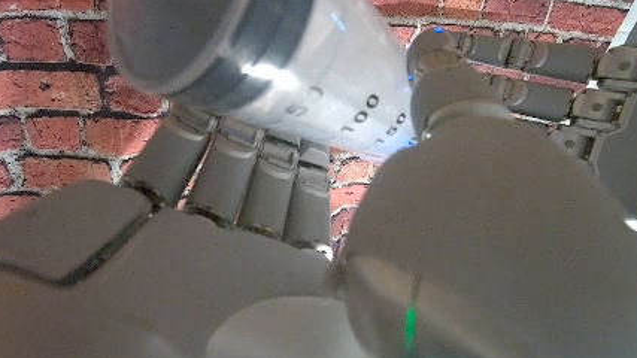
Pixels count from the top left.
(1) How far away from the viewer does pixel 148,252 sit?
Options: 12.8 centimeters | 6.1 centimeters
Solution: 6.1 centimeters
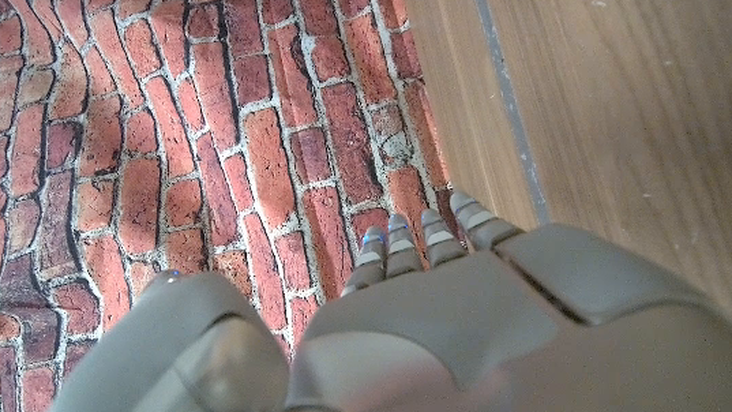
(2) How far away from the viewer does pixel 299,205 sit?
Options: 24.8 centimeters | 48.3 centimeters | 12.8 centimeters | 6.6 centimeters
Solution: 48.3 centimeters
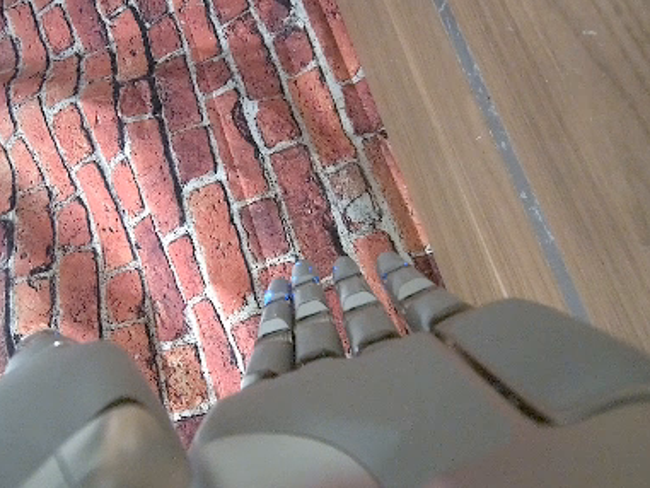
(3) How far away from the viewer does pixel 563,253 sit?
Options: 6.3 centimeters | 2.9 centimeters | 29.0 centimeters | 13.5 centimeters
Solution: 29.0 centimeters
